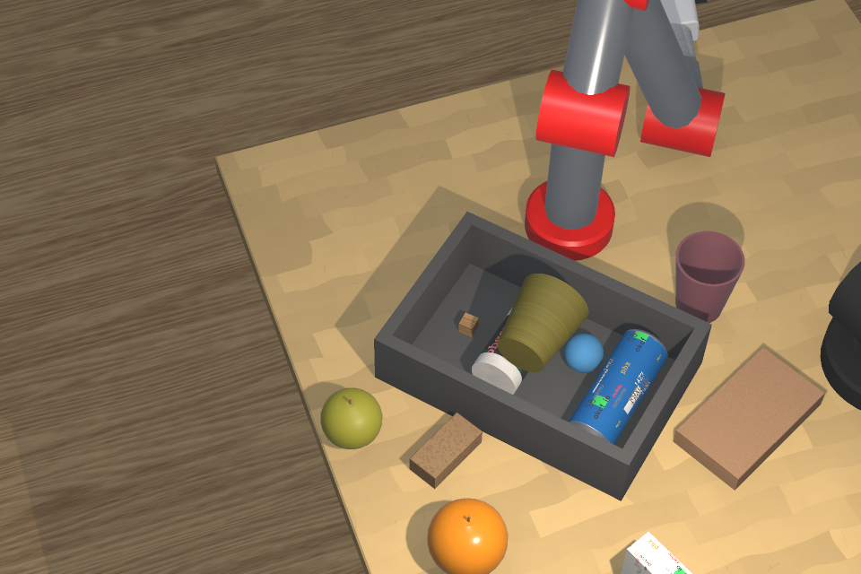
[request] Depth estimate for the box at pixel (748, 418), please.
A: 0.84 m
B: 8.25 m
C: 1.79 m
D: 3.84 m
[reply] C
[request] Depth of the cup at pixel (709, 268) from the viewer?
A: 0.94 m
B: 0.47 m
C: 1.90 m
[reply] C
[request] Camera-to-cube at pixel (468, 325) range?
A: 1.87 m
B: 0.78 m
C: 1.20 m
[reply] A
